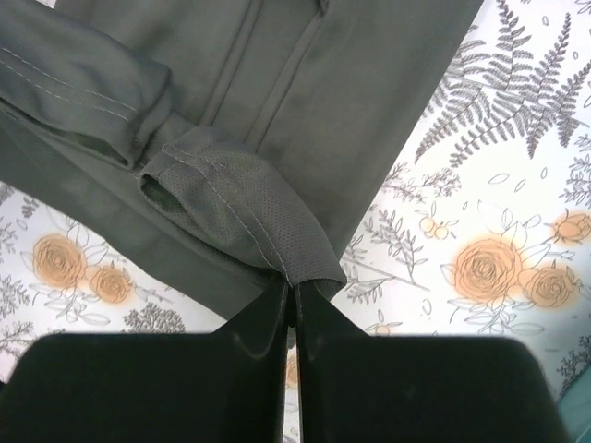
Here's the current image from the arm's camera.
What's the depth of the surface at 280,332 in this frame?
I'd estimate 8.0 centimetres.

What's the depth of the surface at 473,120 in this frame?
I'd estimate 21.2 centimetres.

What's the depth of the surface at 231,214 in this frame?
I'd estimate 15.2 centimetres.

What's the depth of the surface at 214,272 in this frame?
I'd estimate 21.3 centimetres.

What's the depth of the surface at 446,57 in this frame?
I'd estimate 20.3 centimetres.

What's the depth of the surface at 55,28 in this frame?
I'd estimate 17.1 centimetres.

